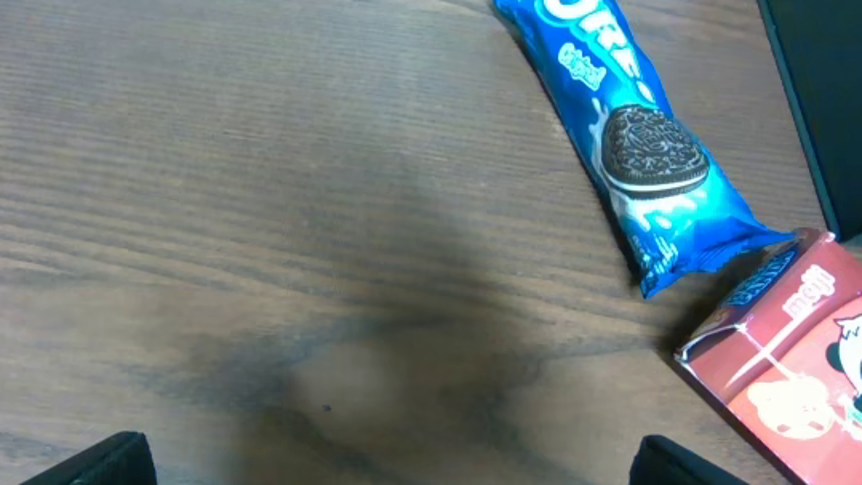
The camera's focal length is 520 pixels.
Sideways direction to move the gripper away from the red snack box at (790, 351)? left
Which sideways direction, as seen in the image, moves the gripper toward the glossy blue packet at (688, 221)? right
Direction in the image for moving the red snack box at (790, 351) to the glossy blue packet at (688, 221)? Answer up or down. up
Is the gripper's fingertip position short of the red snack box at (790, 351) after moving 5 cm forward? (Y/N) Y
